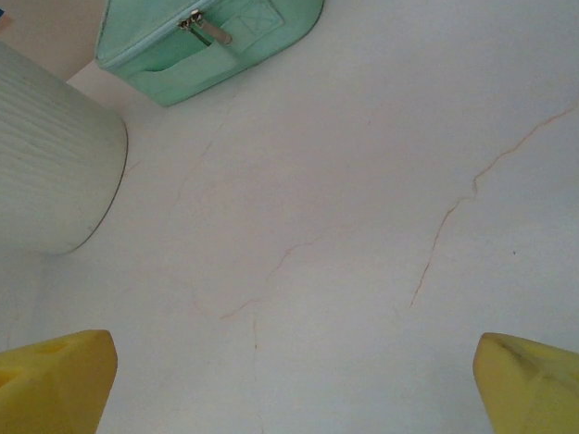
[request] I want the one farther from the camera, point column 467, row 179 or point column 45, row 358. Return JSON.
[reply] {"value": "point column 467, row 179"}
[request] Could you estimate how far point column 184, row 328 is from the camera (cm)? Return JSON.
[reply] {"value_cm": 32.4}
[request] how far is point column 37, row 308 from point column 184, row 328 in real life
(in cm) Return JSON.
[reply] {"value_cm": 31.3}
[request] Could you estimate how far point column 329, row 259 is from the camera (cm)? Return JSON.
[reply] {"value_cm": 26.2}
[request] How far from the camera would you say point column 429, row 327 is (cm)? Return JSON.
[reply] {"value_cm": 21.0}
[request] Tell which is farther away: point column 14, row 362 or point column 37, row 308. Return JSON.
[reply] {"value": "point column 37, row 308"}
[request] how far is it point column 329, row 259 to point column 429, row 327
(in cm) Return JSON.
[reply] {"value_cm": 8.1}
